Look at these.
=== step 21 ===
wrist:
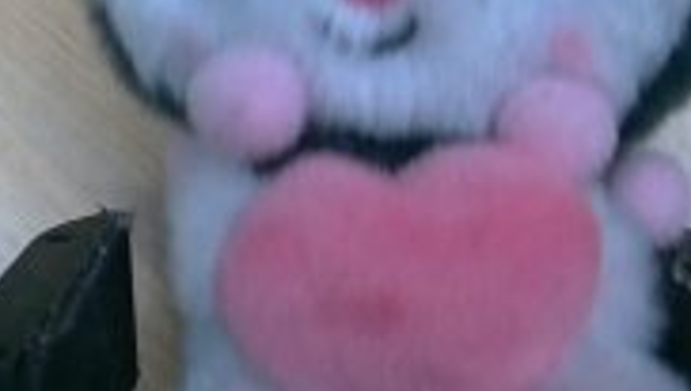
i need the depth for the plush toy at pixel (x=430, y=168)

0.070 m.

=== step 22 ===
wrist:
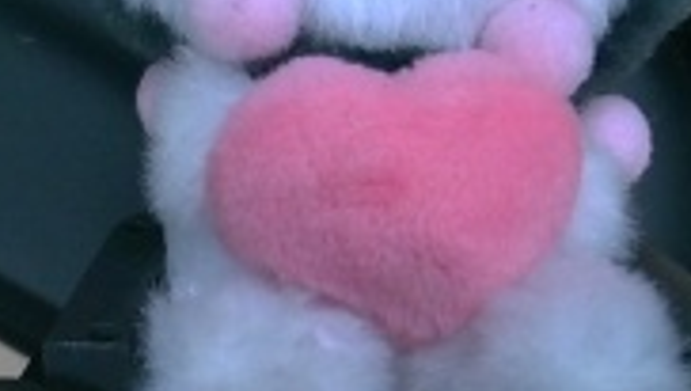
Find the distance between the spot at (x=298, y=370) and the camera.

0.064 m.

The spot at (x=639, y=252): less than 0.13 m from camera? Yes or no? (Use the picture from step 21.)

Yes.

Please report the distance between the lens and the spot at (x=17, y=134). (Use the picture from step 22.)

0.181 m.

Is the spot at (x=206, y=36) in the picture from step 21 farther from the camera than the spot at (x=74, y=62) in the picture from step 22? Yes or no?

No.

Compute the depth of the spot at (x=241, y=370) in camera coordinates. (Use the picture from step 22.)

0.066 m.

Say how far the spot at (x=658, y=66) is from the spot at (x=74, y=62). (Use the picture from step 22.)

0.138 m.

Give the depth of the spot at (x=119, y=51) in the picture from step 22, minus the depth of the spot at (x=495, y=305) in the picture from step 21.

0.124 m.

